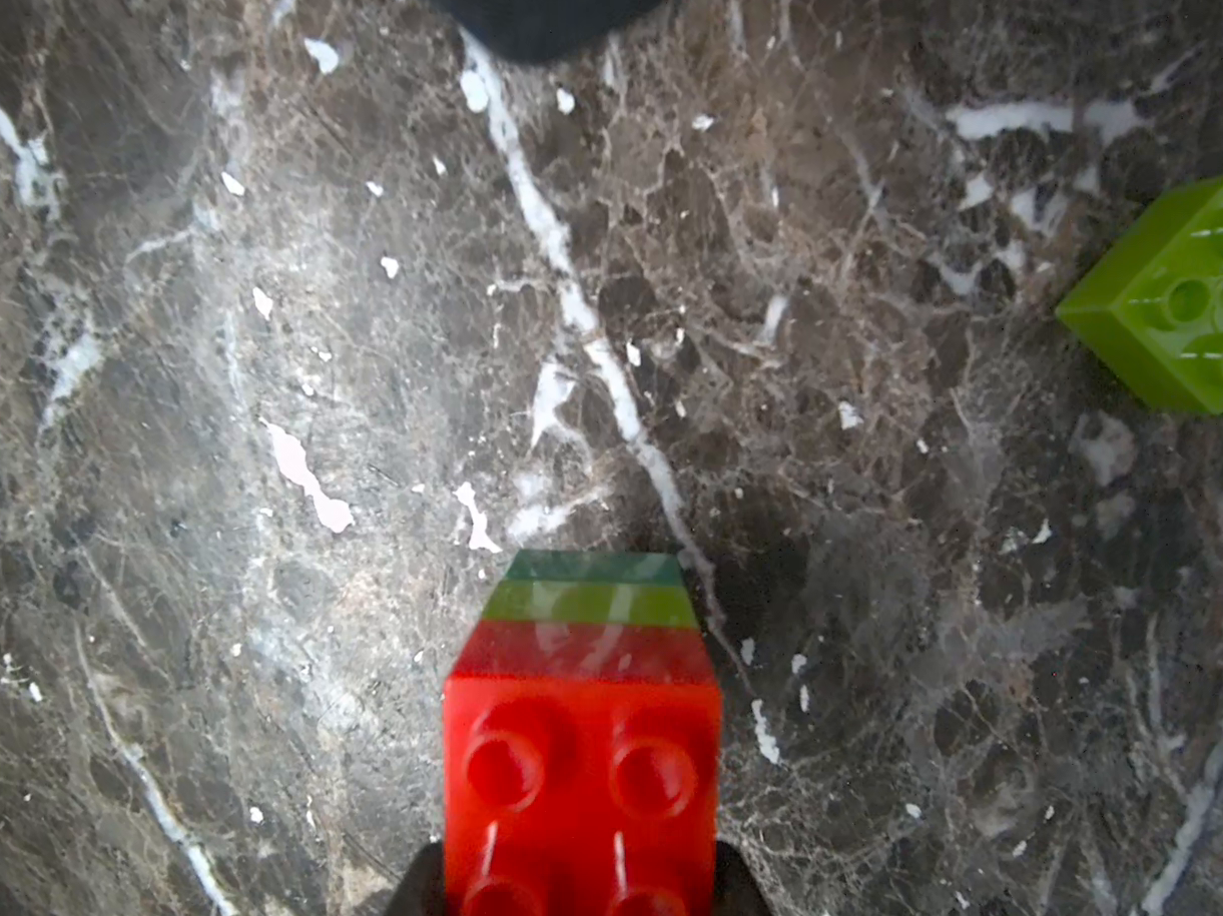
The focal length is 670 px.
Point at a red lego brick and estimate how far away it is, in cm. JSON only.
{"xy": [581, 711], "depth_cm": 7.5}
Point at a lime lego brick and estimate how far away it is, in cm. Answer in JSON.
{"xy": [1209, 289], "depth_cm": 12.9}
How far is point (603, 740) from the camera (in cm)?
7.5
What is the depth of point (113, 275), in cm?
16.8
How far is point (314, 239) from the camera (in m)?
0.163
